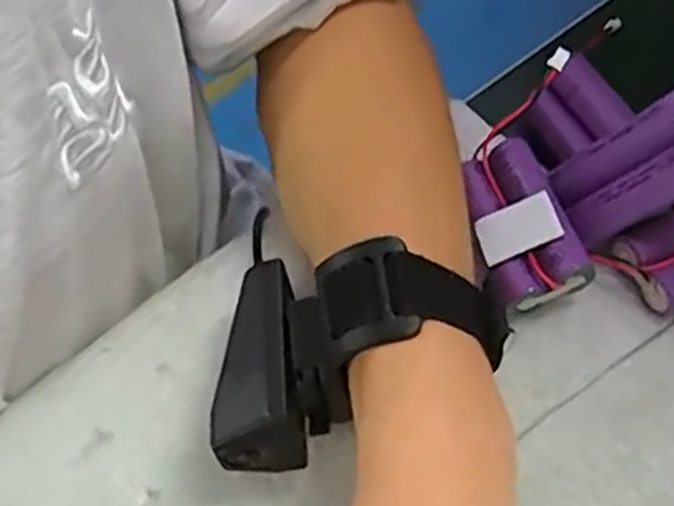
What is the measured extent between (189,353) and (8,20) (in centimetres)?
14.2

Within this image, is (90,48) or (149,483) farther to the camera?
(149,483)

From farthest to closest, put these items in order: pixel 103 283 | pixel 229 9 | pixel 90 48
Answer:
1. pixel 103 283
2. pixel 229 9
3. pixel 90 48

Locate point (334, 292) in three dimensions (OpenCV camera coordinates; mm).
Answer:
(-1, 12, 255)

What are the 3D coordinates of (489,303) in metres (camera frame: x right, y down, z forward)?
(0.047, 0.016, 0.253)

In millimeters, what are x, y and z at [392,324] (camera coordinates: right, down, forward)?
(16, 21, 240)

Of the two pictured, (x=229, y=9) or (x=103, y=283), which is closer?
(x=229, y=9)

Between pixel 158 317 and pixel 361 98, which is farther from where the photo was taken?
pixel 158 317

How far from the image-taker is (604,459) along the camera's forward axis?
0.940 ft

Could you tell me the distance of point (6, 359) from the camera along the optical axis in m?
0.293

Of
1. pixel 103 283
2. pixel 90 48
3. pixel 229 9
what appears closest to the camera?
pixel 90 48

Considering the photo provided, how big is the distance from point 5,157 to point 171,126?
0.080 metres

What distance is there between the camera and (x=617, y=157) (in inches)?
11.74

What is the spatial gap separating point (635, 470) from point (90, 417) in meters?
0.195

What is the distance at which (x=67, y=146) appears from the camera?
10.21 inches

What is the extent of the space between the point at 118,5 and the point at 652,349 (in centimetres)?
22.3

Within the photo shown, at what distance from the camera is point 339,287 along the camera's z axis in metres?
0.255

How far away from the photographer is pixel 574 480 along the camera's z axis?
28.3 cm

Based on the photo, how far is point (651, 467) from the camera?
28.4 centimetres

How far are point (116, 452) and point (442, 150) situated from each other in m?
0.158

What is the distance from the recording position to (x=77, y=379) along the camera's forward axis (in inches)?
12.38

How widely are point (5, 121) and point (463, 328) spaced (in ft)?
0.463

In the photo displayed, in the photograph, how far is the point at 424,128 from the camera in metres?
0.302
